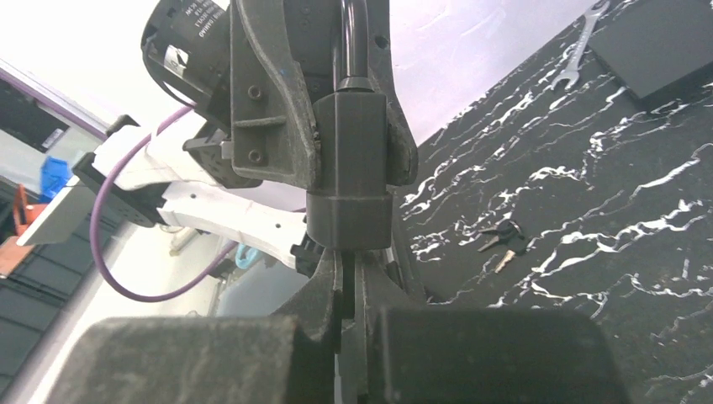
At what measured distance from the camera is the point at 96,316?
6.704 ft

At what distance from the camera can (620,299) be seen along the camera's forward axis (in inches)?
12.52

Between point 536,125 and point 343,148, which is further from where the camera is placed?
point 536,125

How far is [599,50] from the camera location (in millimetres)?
476

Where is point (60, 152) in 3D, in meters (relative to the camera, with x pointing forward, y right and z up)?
(2.605, -2.147, 0.383)

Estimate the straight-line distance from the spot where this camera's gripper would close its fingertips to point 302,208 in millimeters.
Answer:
696

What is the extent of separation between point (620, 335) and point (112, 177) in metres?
0.53

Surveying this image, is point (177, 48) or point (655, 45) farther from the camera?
point (655, 45)

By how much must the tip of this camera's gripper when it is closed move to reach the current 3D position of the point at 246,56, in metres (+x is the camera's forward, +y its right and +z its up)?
(0.015, -0.042, 0.085)

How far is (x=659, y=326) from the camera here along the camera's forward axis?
0.29 meters

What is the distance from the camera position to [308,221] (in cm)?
12.4

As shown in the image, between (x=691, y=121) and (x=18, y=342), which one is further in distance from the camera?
(x=18, y=342)

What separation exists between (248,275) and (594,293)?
77.2 cm

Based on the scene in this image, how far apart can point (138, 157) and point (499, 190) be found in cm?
44.1

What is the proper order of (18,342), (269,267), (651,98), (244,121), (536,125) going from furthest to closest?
(18,342), (269,267), (536,125), (651,98), (244,121)

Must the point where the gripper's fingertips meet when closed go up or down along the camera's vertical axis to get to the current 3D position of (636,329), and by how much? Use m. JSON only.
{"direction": "down", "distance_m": 0.085}

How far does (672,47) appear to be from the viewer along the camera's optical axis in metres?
0.40

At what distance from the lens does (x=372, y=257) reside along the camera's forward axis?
124 millimetres

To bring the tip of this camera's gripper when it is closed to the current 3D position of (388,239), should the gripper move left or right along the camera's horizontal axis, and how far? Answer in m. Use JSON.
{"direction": "right", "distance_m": 0.018}

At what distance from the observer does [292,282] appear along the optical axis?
0.75m

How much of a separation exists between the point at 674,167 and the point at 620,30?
0.743 ft

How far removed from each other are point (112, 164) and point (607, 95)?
600mm

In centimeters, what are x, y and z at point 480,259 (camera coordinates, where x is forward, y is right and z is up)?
(45.0, 15.3, -6.7)

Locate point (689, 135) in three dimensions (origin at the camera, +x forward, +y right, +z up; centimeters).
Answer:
(35.6, 32.9, 6.9)

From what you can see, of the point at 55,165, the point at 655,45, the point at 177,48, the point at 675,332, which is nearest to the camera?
the point at 177,48

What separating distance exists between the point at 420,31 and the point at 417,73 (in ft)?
0.24

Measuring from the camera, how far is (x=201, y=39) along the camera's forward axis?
0.23 metres
